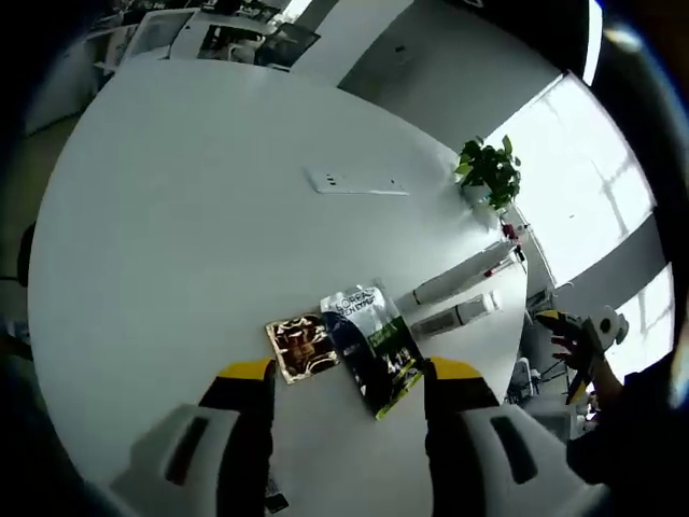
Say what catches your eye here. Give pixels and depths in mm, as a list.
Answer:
- flat white plate (355,183): 423 mm
- potted plant (490,170): 798 mm
- gold packet (301,345): 216 mm

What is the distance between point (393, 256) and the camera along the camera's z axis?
0.376 metres

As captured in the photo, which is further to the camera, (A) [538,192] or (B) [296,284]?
(A) [538,192]

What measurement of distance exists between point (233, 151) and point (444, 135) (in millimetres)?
2624

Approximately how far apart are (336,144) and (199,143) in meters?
0.299

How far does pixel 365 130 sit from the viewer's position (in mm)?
621

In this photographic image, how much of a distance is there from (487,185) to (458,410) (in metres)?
1.033

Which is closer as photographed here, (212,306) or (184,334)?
(184,334)

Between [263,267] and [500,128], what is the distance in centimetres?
271.3

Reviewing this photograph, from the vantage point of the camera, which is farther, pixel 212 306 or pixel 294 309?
pixel 294 309

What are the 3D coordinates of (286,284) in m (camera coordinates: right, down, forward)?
(-0.068, 0.029, 0.243)

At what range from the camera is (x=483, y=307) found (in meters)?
0.237

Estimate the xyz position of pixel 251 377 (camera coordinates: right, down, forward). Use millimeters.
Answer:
(-45, 55, 88)

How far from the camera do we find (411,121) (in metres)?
2.393

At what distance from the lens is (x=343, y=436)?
0.607ft

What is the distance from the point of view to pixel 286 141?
37.1cm

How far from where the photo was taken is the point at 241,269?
0.221 metres

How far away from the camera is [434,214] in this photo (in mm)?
576
